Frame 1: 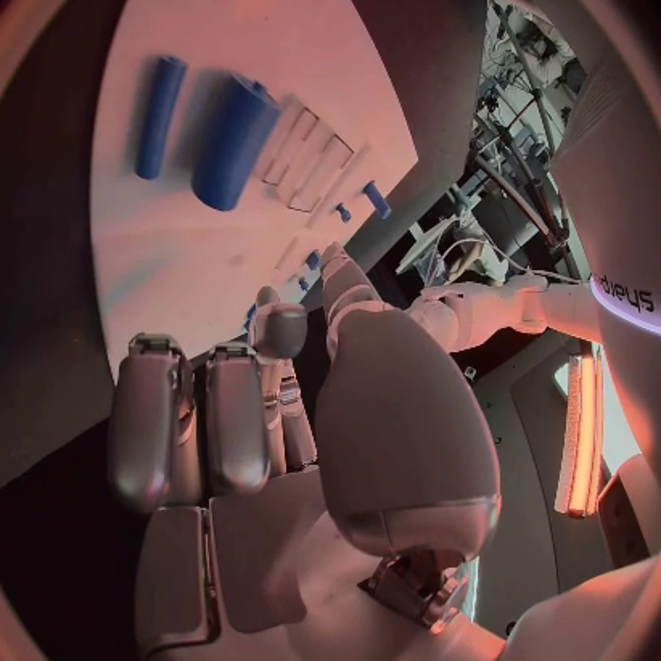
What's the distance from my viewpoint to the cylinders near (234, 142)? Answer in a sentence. That's 3.7 in.
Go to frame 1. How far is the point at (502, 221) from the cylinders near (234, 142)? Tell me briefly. Just about 66.2 in.
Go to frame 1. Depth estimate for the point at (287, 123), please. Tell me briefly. Depth: 4.9 in.
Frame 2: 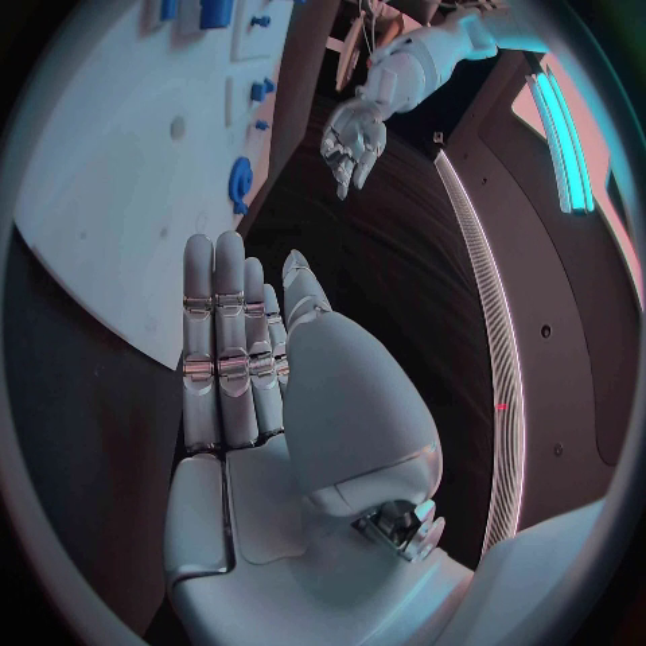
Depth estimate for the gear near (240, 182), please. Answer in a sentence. Its depth is about 9.3 in.
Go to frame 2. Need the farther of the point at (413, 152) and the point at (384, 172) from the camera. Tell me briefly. the point at (413, 152)
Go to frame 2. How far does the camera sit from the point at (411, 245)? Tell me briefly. Approximately 46.1 in.
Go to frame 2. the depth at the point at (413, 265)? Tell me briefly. 44.0 in or so.
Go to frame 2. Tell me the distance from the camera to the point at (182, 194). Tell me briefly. Somewhere near 5.4 in.
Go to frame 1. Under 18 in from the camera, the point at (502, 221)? No
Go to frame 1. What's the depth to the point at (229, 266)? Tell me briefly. Roughly 8.5 in from the viewpoint.
